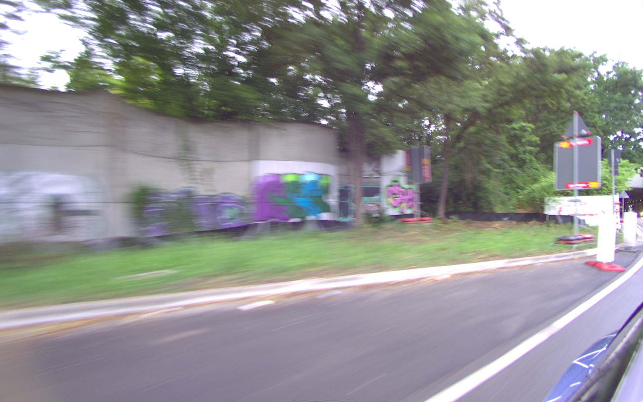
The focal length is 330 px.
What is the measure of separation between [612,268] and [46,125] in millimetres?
14618

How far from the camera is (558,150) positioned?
11.6 meters

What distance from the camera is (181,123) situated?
1200cm

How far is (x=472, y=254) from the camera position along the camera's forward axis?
7.52m

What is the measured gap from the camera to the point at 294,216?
12.5 metres

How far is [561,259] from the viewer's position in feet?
28.3

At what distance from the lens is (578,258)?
892cm

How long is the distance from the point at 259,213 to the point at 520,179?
69.0 feet

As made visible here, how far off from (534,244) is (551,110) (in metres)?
29.5

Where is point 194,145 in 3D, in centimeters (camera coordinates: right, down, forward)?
(-452, -185, 1227)

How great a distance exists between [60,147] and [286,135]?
681 centimetres

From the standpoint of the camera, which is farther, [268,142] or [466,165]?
[466,165]

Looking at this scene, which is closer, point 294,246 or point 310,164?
point 294,246

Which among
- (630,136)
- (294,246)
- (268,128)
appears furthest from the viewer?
(630,136)

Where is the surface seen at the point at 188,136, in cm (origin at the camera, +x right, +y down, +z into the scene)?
(-472, -212, 1216)

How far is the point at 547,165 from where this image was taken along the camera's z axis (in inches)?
1066

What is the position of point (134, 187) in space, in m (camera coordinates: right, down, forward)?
(-5.70, -0.29, 10.39)

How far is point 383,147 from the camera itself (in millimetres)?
19431

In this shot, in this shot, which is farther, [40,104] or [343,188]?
[343,188]

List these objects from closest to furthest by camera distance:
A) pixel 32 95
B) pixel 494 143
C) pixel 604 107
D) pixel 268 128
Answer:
1. pixel 32 95
2. pixel 268 128
3. pixel 494 143
4. pixel 604 107

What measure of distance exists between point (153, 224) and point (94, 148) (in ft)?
9.92

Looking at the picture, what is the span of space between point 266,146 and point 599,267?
10189mm

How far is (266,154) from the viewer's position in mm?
12332
